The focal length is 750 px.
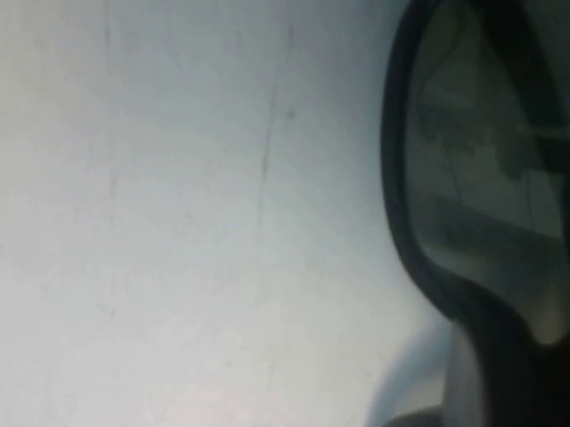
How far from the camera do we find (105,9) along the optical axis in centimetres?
11.7

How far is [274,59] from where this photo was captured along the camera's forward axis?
0.122 m

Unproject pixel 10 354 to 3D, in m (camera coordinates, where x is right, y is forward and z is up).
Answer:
(-0.047, 0.126, -0.024)

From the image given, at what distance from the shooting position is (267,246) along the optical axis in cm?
12.8

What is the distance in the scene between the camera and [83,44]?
0.385 feet

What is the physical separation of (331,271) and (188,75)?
41 millimetres

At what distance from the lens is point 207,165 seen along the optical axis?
0.406 ft

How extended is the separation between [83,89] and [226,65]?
0.075ft

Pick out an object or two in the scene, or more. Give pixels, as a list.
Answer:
- glasses [518, 142]

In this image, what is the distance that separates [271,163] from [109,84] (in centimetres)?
2.9

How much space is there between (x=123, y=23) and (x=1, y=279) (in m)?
0.046

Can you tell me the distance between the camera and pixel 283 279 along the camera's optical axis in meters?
0.130

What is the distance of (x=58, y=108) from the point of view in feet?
0.389

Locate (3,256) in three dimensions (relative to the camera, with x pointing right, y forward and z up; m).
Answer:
(-0.046, 0.122, -0.007)

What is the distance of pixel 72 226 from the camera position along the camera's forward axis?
12.3 cm
